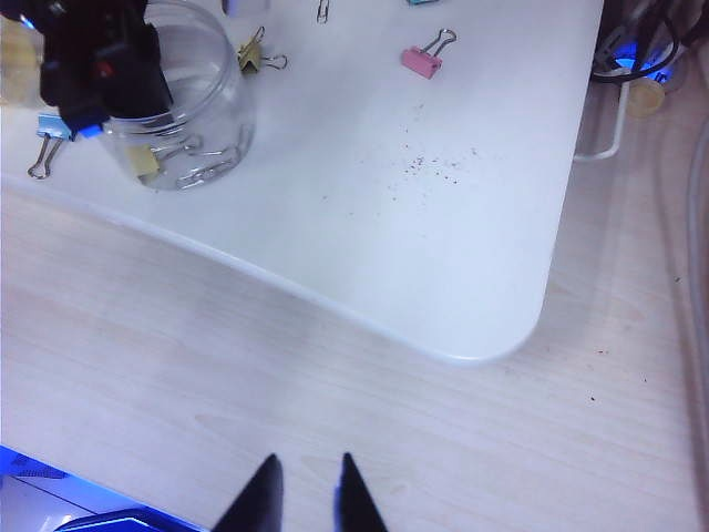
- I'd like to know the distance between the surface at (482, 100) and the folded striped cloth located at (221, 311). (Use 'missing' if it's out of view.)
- missing
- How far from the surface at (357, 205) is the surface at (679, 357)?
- Roughly 24.0 centimetres
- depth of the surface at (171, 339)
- Roughly 35.2 centimetres
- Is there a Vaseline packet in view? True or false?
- False
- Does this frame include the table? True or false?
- True
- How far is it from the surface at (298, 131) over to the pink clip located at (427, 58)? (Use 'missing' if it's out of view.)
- Roughly 11.0 centimetres
